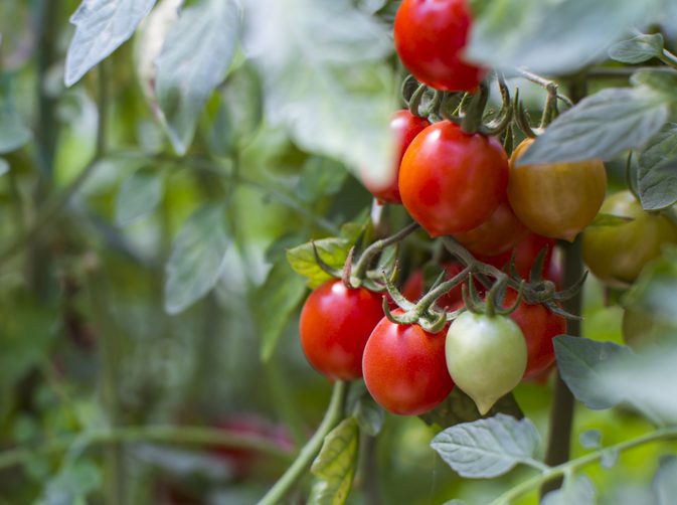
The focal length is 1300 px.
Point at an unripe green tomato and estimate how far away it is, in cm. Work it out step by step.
Pixel: (485, 356)
Opposite edges: (479, 314), (492, 405)
Apparent size = sqrt((492 - 479)^2 + (405 - 314)^2) = 92 px
Real size ≈ 3.0 cm
Depth = focal length * real size / apparent size = 1300 * 3.0 / 92 = 42.4 cm
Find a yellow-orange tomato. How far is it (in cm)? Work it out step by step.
Pixel: (556, 194)
Opposite edges: (508, 188), (603, 200)
Apparent size = sqrt((603 - 508)^2 + (200 - 188)^2) = 96 px
Real size ≈ 3.2 cm
Depth = focal length * real size / apparent size = 1300 * 3.2 / 96 = 43.3 cm
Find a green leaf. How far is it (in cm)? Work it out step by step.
Pixel: (600, 128)
Opposite edges: (517, 162), (666, 104)
Apparent size = sqrt((666 - 517)^2 + (162 - 104)^2) = 160 px
Real size ≈ 4.8 cm
Depth = focal length * real size / apparent size = 1300 * 4.8 / 160 = 39.0 cm
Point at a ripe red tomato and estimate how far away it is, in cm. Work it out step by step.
Pixel: (453, 178)
Opposite edges: (420, 224), (483, 135)
Apparent size = sqrt((483 - 420)^2 + (224 - 135)^2) = 109 px
Real size ≈ 3.7 cm
Depth = focal length * real size / apparent size = 1300 * 3.7 / 109 = 44.1 cm
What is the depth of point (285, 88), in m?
0.367
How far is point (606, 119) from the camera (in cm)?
39.0
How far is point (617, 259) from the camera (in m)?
0.513
